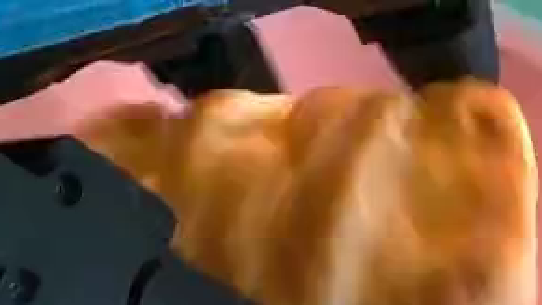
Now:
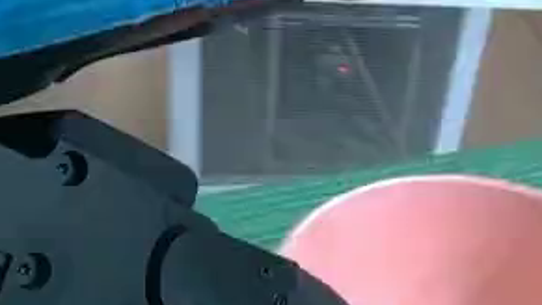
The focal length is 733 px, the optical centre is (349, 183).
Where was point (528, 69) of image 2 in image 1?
out of view
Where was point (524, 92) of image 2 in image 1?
out of view
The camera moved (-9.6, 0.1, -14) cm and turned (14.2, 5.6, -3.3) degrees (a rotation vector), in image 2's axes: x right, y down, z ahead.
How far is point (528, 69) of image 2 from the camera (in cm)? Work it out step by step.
Same point in image 1: out of view, so can't triangulate
Depth by eye ≈ 241.3 cm
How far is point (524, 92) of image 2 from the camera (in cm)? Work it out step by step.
Same point in image 1: out of view, so can't triangulate
Depth by eye ≈ 226.7 cm
